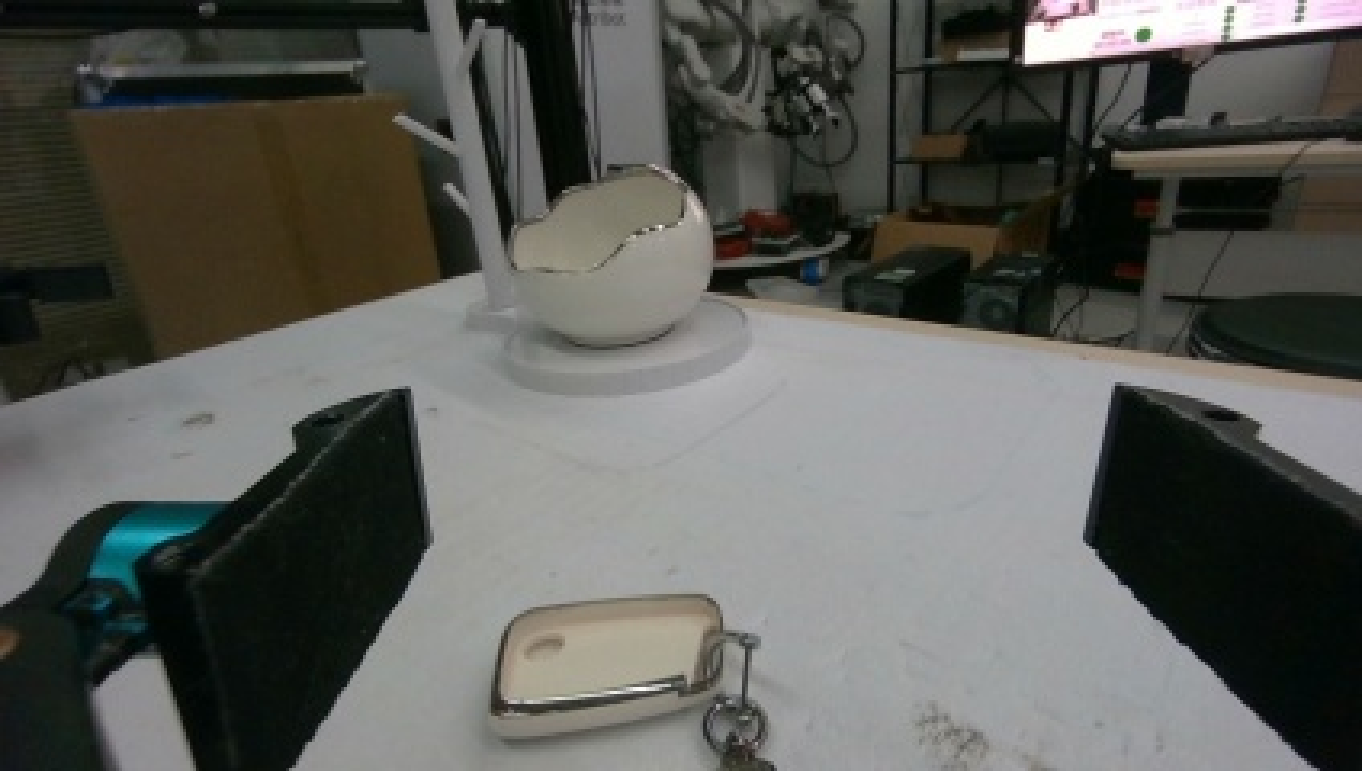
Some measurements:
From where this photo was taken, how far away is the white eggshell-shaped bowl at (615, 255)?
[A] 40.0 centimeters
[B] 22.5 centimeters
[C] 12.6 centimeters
[A] 40.0 centimeters
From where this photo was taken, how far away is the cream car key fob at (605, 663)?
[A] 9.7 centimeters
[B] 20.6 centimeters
[B] 20.6 centimeters
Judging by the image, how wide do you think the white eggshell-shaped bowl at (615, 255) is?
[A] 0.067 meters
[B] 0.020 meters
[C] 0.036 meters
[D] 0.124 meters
[D] 0.124 meters
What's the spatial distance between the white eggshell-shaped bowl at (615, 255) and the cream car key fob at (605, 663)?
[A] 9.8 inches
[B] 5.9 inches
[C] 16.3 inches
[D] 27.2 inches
[A] 9.8 inches
